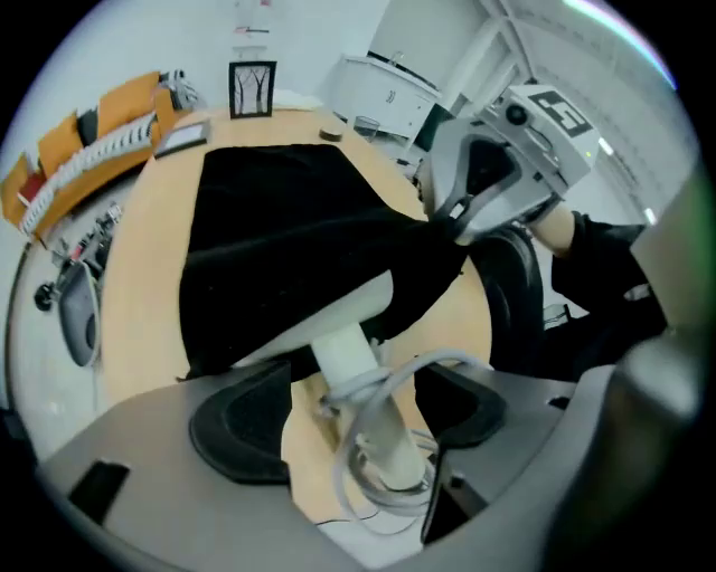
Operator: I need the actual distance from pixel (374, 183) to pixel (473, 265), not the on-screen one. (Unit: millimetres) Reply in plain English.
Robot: The distance of pixel (374, 183) from pixel (473, 265) is about 217 mm.
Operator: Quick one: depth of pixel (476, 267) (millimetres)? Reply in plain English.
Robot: The photo places pixel (476, 267) at a depth of 242 mm.
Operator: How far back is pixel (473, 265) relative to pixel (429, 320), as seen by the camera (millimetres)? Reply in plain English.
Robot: The distance from the camera to pixel (473, 265) minus the distance to pixel (429, 320) comes out to 62 mm.
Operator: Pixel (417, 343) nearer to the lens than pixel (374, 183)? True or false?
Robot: true
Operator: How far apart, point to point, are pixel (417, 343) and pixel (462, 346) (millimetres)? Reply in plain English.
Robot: distance from pixel (417, 343) to pixel (462, 346) is roughly 65 mm
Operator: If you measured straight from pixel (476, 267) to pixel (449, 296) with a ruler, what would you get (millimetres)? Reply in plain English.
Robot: Taking depth into account, pixel (476, 267) and pixel (449, 296) are 96 mm apart.
